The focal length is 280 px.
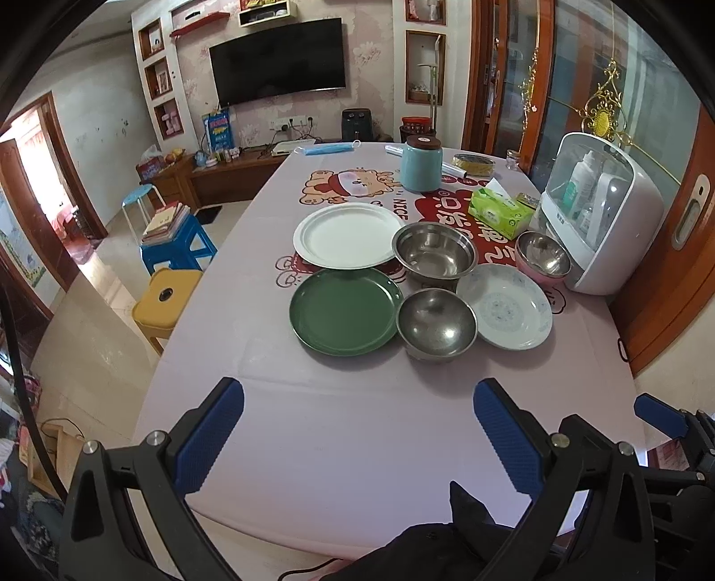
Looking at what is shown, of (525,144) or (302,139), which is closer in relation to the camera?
(525,144)

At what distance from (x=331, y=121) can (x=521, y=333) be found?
2.135 m

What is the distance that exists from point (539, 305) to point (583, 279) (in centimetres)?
11.9

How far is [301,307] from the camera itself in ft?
1.410

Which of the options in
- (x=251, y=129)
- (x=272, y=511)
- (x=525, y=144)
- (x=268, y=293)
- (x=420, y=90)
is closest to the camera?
(x=272, y=511)

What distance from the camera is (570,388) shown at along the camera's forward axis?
0.321 metres

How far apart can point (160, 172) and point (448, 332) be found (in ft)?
8.284

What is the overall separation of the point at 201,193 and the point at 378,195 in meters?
2.098

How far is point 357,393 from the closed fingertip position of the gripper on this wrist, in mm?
233

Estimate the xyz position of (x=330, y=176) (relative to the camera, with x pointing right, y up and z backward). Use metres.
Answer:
(-0.073, 0.368, -0.736)

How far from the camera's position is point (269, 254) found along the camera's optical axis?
52.9 cm

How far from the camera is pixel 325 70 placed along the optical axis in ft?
4.834

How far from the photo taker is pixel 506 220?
50.9cm

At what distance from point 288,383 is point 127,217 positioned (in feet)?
7.827

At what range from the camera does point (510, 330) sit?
1.284ft

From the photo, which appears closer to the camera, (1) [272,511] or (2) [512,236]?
(1) [272,511]

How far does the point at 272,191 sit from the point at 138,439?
0.680 m

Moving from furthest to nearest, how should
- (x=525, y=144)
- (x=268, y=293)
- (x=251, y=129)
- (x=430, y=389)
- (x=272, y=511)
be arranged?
(x=251, y=129), (x=525, y=144), (x=268, y=293), (x=430, y=389), (x=272, y=511)

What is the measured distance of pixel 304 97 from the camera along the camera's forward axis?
168.7 cm

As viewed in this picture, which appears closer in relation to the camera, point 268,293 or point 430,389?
point 430,389

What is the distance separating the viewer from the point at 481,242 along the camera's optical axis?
0.532 meters

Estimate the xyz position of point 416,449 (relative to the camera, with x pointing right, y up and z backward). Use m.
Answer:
(0.073, -0.179, -0.298)

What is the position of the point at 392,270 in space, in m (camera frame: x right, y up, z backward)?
(0.064, 0.058, -0.484)

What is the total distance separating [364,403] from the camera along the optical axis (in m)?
0.339

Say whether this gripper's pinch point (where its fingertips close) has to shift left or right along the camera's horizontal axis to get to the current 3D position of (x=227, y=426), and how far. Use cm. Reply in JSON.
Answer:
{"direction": "left", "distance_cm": 5.0}

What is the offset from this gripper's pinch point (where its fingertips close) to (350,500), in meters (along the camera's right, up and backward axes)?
(-0.006, -0.195, -0.131)

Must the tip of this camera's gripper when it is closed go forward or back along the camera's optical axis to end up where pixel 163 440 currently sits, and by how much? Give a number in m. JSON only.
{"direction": "back", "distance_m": 0.068}
